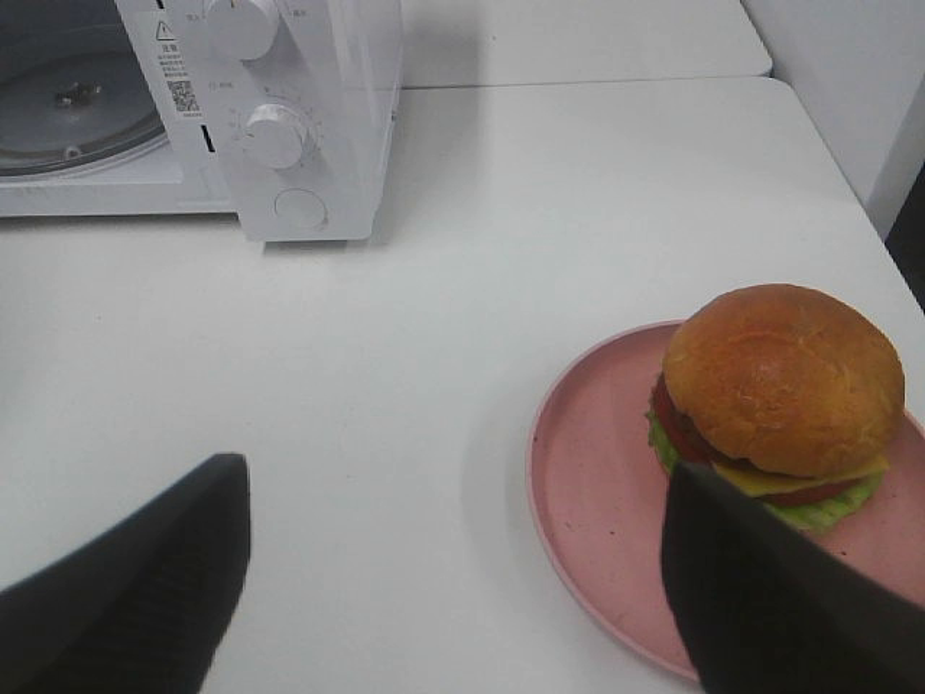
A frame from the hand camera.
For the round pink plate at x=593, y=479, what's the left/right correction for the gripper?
74 mm right to line up with the round pink plate at x=593, y=479.
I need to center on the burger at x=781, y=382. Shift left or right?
Confirmed: right.
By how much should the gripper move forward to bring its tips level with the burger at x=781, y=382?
182 mm.
